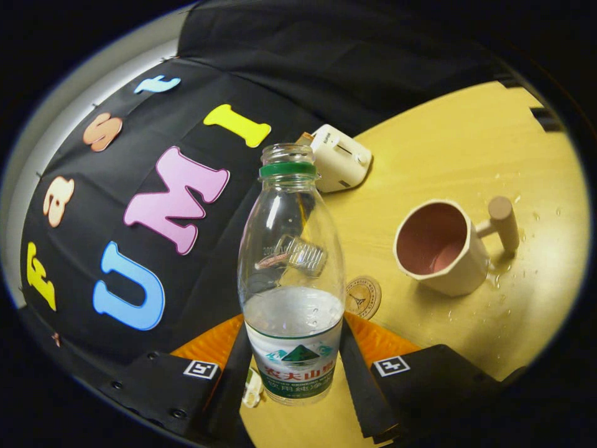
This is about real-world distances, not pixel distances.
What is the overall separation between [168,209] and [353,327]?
66.3cm

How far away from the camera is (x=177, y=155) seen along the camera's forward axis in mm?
608

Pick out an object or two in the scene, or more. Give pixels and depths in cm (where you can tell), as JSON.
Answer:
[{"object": "cream cup", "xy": [444, 249], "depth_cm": 19.6}, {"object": "small round coaster", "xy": [364, 296], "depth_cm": 28.7}, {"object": "clear plastic bottle", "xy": [292, 273]}, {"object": "wooden table", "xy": [453, 137], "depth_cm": 28.1}]

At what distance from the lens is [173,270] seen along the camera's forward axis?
542 millimetres

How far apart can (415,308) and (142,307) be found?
2.432ft

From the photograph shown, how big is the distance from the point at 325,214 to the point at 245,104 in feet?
3.048

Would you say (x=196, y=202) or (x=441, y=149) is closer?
(x=441, y=149)

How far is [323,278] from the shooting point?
0.094 metres

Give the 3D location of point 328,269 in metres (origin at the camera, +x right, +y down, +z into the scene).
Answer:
(0.015, 0.025, 0.095)

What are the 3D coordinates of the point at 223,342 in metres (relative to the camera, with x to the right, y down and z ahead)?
(-0.043, 0.076, 0.091)

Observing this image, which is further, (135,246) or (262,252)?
(135,246)

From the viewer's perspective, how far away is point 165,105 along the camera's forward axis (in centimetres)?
61.0

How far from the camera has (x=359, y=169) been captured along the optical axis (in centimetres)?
44.9

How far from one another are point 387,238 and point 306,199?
0.278 meters

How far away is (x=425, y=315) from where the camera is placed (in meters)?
0.188

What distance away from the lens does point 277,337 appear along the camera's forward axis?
86 mm

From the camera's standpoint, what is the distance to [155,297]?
0.498 metres

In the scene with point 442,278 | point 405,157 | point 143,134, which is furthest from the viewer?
point 143,134
